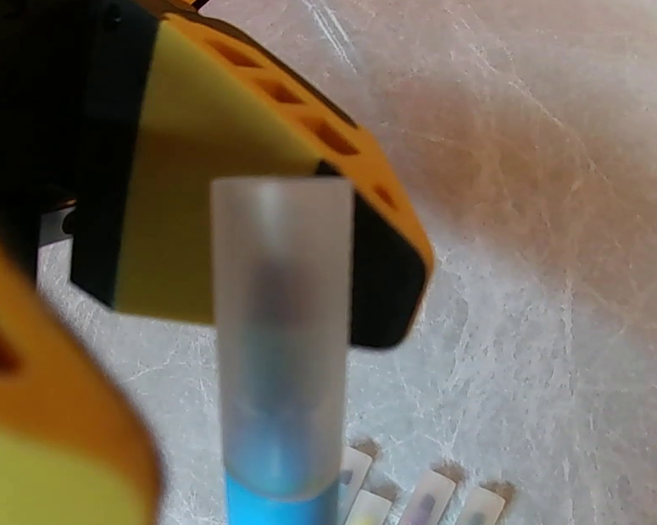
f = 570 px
Q1. Give the depth of the surface at (447, 510) relative to the camera. [centimetres] Answer in a sentence.
A1. That's 21.8 centimetres.

Q2. in the picture how much farther away the surface at (357, 12) is than the surface at (93, 434)
[centimetres] Answer in a sentence.
A2. It's 43.2 centimetres farther away.

Q3. What's the 3D distance the surface at (93, 434) to the surface at (588, 434), in centimetres? Tell me briefly.
A3. About 22.8 centimetres apart.

Q4. Between the surface at (454, 392) and the surface at (148, 236), which is nearer the lens? Answer in a sentence.
A4. The surface at (148, 236) is nearer the lens.

Q5. If I'm looking through this camera, how far away is the surface at (588, 434), in centimetres? Tell me briefly.
A5. Roughly 21.1 centimetres from the viewpoint.

